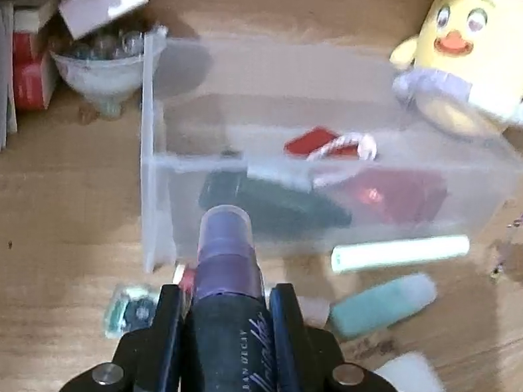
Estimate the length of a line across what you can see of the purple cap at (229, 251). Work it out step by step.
Physical span: about 1.7 cm
Opposite edges: (198, 252), (254, 251)
Apparent span = sqrt((254 - 198)^2 + (252 - 251)^2) = 56 px
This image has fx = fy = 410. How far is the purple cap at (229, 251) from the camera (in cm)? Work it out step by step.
Distance = focal length * physical span / apparent span = 410 * 1.7 / 56 = 12.4 cm
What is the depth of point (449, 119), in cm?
31.8
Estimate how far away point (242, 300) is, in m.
0.105
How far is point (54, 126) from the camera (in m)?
0.323
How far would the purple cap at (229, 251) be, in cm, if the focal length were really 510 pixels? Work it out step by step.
Distance = focal length * physical span / apparent span = 510 * 1.7 / 56 = 15.5 cm
